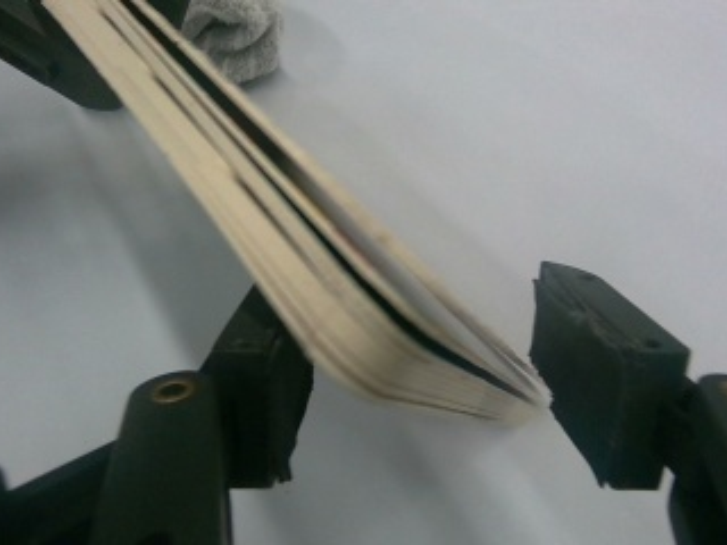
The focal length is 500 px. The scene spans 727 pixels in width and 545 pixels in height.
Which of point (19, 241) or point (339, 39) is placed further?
point (339, 39)

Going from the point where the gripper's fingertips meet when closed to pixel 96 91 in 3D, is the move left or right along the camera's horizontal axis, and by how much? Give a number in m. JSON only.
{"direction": "left", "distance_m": 0.105}

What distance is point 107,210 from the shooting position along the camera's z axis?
0.840 feet

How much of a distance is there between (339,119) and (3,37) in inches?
5.88

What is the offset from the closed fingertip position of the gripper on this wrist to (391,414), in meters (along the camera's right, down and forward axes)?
(-0.003, 0.043, 0.060)

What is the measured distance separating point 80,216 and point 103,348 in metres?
0.086

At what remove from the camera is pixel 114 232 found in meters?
0.246

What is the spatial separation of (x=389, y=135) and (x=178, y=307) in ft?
0.434

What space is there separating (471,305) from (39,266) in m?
0.204

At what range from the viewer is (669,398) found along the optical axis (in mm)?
68

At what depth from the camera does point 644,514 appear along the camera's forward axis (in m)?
0.143

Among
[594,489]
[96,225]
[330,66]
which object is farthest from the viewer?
[330,66]

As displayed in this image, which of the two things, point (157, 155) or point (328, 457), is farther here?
point (157, 155)

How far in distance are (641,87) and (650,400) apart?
23.2 centimetres

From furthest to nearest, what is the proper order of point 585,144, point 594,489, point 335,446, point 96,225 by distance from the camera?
point 96,225 > point 585,144 > point 335,446 > point 594,489

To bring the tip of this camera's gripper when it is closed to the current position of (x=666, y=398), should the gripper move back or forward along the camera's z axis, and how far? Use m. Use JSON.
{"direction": "back", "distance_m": 0.044}

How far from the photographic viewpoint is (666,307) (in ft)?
0.582

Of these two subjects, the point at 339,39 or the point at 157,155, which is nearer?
the point at 157,155

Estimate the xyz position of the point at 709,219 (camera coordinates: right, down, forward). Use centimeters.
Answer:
(14.1, -2.2, 19.5)

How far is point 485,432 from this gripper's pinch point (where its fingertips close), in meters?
0.075

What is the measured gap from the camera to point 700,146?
0.217m

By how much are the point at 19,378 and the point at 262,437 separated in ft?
0.613

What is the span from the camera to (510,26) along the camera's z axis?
29.1 centimetres

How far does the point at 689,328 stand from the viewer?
0.172m

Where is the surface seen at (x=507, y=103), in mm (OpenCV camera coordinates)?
(75, -88, 252)

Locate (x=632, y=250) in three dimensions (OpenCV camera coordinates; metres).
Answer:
(0.108, -0.009, 0.193)

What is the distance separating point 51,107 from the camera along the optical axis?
320 mm
